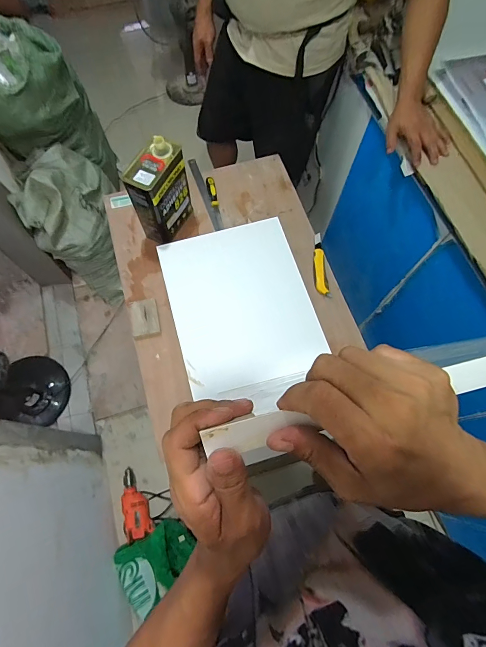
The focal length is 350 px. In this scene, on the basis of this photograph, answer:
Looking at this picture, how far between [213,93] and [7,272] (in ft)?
3.716

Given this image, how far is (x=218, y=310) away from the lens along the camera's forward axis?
0.945m

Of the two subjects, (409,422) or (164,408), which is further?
(164,408)

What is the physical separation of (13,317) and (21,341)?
0.131m

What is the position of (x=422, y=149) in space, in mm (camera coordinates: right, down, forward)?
(428, -415, 826)

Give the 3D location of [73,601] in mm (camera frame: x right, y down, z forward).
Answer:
(-403, 663, 825)

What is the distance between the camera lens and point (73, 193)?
124.1cm

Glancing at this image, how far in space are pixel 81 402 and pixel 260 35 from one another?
4.475 feet

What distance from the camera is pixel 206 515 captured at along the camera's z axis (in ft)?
0.732

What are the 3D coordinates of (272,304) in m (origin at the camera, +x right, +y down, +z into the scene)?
(0.080, -0.051, 0.932)

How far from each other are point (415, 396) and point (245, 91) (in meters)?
1.199

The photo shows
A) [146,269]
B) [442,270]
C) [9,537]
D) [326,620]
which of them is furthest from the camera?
[146,269]

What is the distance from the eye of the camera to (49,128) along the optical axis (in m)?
1.151

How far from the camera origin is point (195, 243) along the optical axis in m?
1.017

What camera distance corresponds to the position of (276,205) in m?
1.141

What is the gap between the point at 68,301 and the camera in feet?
5.054

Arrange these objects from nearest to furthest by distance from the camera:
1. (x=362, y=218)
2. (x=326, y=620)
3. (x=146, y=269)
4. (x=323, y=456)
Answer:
(x=323, y=456), (x=326, y=620), (x=146, y=269), (x=362, y=218)

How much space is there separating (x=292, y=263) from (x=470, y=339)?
0.498 meters

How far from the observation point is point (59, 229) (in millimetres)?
1212

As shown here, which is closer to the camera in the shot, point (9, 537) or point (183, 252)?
point (9, 537)

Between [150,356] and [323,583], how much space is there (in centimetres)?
74.7

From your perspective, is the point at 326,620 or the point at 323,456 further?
the point at 326,620

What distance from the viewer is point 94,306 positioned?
1.518m
